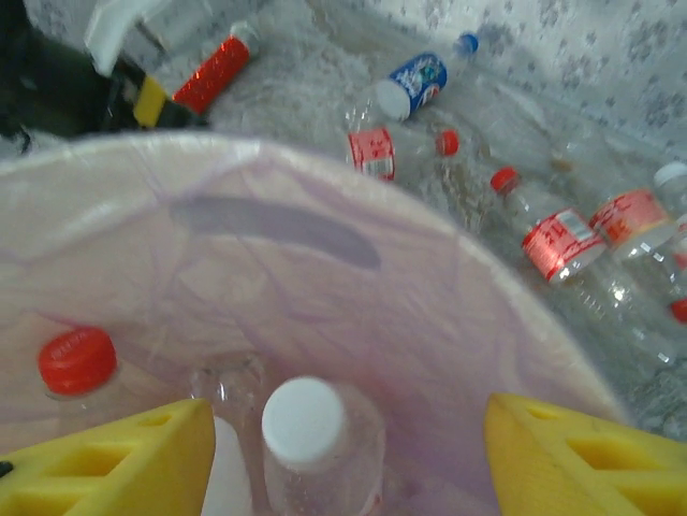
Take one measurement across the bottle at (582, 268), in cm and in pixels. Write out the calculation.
Physical size ≈ 6.0 cm
Opposite edges: (561, 289), (606, 246)
Size in pixels = √((606 − 561)² + (289 − 246)²) = 62 px
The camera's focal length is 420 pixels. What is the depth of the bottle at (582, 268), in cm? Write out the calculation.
Distance from the camera = focal length × physical size ÷ size in pixels = 420 × 6.0 ÷ 62 = 40.6 cm
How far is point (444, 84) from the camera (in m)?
0.563
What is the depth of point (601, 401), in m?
0.092
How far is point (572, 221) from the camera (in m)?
0.396
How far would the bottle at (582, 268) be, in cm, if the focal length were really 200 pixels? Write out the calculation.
Distance from the camera = focal length × physical size ÷ size in pixels = 200 × 6.0 ÷ 62 = 19.4 cm
